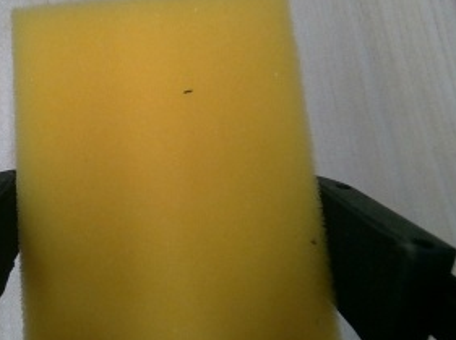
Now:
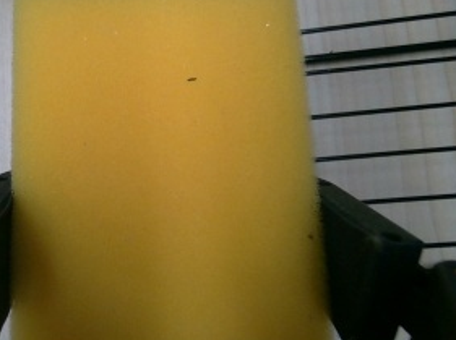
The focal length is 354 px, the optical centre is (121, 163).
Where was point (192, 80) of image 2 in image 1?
moved
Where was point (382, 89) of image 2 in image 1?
out of view
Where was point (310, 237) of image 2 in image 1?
moved
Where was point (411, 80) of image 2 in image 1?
out of view
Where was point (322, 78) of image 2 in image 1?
out of view
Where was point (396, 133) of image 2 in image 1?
out of view
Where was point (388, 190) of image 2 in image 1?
out of view
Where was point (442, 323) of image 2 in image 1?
on the gripper
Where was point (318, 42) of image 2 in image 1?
out of view
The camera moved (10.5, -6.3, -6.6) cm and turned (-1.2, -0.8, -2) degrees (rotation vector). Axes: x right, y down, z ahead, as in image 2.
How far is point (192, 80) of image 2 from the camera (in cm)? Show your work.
In image 1: it moved, so can't triangulate
Depth ~ 7.8 cm
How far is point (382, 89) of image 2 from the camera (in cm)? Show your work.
In image 1: out of view, so can't triangulate
Depth ~ 17.0 cm
